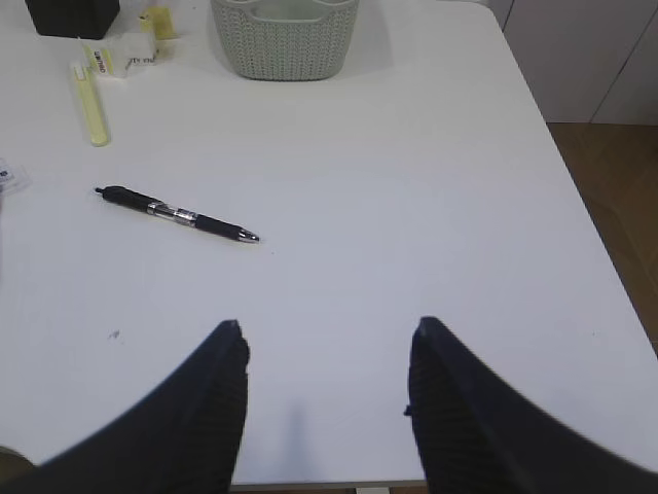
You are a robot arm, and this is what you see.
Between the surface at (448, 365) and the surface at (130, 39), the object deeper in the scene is the surface at (130, 39).
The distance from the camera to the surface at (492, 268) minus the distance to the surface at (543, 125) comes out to -11.9 cm.
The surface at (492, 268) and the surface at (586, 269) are 8.0 cm apart.
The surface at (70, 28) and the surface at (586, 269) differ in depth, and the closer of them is the surface at (586, 269).
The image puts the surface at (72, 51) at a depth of 55.7 cm.
